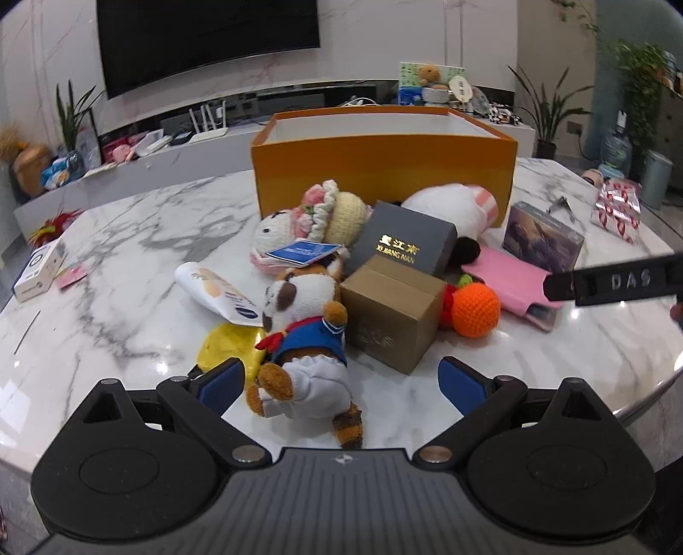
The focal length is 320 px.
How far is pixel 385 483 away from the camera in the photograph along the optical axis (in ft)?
0.170

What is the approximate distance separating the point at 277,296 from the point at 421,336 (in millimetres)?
98

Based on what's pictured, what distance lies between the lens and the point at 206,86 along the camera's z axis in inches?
53.75

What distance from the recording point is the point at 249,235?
38.5 centimetres

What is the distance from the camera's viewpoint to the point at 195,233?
1.317 ft

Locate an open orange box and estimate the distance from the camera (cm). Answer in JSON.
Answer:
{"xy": [384, 163], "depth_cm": 31.0}

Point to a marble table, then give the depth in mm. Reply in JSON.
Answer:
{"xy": [128, 265], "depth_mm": 351}

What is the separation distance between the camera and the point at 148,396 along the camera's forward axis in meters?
0.082

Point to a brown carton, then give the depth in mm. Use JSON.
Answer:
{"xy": [393, 316], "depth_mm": 194}

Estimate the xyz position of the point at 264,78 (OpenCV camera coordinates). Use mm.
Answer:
(-423, -1105, 1400)

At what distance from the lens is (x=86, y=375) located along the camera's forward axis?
21.4 centimetres

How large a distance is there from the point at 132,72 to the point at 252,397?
1.885 metres

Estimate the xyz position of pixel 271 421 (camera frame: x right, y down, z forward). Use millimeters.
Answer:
(-48, 90, 194)

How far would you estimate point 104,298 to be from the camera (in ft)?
0.990

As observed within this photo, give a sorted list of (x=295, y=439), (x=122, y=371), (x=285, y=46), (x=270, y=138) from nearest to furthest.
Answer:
(x=295, y=439) < (x=122, y=371) < (x=270, y=138) < (x=285, y=46)

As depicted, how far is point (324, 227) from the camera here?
0.270m

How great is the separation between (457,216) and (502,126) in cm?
161.6

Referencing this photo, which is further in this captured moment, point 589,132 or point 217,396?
point 589,132

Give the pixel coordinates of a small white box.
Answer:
[40, 269]

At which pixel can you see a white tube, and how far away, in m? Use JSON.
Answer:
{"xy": [213, 286], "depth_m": 0.253}

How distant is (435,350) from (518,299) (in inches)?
3.43

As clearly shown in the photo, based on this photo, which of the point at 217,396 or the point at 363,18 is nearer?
the point at 217,396
